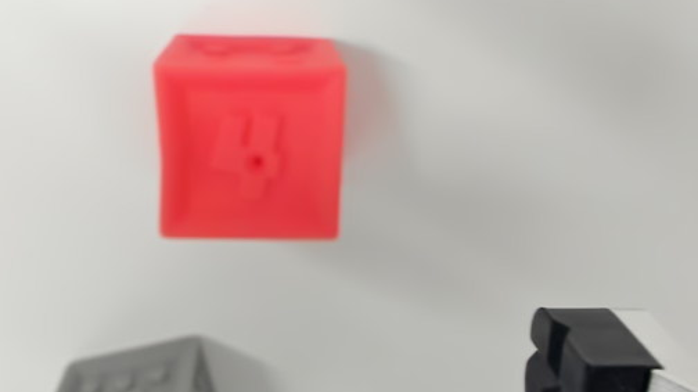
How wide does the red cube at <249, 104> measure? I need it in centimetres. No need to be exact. Around 5 cm, I'd say.
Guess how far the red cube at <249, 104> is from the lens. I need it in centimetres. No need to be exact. Close to 20 cm.
